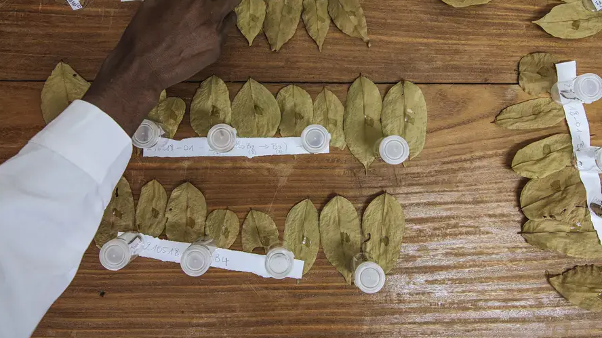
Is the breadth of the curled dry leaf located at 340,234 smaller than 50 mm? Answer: yep
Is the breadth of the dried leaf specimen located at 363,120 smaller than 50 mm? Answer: yep
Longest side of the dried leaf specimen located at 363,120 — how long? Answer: ~86 mm
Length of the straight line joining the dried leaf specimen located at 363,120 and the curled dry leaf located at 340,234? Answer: ~103 mm
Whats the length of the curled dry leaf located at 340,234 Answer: ~78 mm
